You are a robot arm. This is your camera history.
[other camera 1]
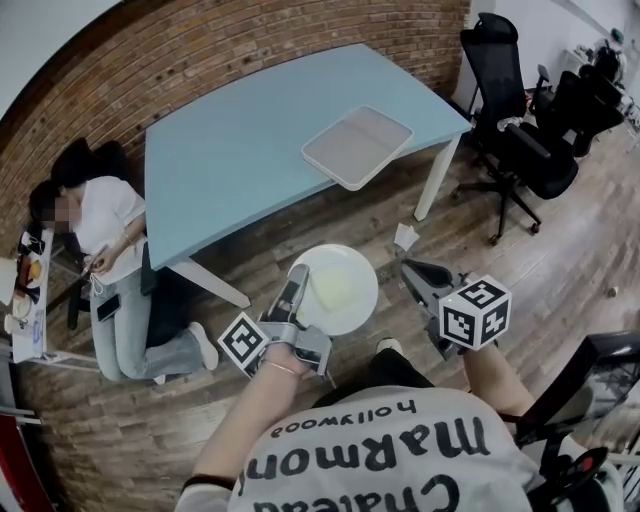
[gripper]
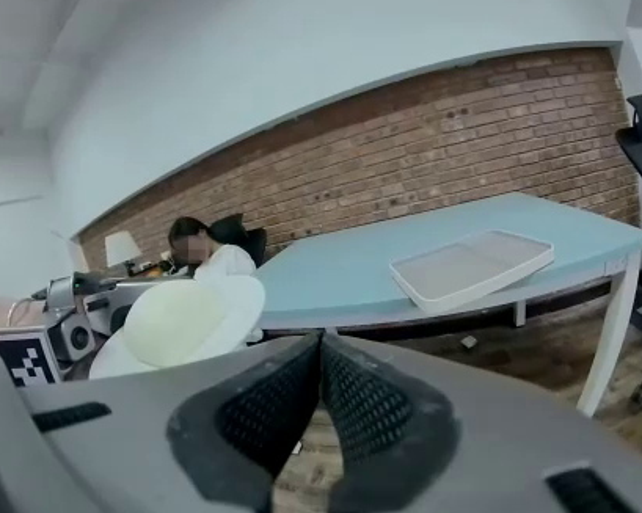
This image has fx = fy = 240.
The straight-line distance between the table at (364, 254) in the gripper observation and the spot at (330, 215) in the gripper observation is 54.4 centimeters.
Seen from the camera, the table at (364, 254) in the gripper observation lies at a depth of 80.0 centimeters.
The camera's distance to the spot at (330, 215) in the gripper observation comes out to 128.7 centimeters.
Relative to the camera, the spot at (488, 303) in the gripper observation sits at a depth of 42.3 centimeters.
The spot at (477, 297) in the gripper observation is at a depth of 36.0 centimeters.
